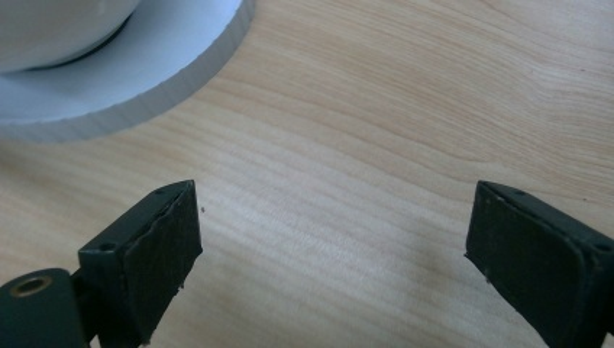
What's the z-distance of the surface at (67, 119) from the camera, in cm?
~12.3 centimetres

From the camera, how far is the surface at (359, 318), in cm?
~10.6 centimetres

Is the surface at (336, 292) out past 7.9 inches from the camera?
nope

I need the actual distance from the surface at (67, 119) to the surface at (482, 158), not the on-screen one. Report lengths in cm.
~16.7 centimetres

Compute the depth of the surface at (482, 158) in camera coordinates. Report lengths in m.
~0.128 metres

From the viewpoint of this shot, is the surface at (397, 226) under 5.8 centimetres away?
nope

